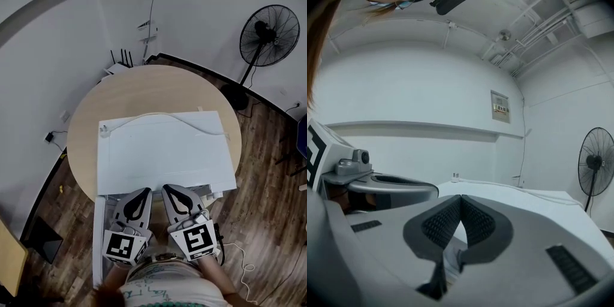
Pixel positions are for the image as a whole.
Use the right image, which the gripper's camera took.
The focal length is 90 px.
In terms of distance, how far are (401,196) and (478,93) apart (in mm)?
1532

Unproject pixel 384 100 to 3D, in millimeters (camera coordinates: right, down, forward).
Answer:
(-886, -610, 777)

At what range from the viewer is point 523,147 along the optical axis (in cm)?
155.5

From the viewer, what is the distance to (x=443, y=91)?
3.367 feet

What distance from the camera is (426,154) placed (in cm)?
111.0

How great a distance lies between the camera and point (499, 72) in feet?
4.55

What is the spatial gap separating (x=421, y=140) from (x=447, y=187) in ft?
3.07

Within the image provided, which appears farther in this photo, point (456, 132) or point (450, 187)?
point (456, 132)

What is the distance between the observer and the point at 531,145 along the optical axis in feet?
4.67

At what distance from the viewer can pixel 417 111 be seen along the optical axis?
0.93m

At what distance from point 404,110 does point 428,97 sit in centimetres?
33.4

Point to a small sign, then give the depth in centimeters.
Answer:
(501,107), 139.9 centimeters

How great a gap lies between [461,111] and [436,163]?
0.76 meters

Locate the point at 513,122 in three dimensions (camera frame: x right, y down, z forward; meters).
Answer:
(0.961, -0.564, 1.464)

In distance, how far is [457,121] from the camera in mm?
1105

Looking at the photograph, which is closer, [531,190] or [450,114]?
[531,190]

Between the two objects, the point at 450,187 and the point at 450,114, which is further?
the point at 450,114

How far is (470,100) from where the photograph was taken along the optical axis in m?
1.17
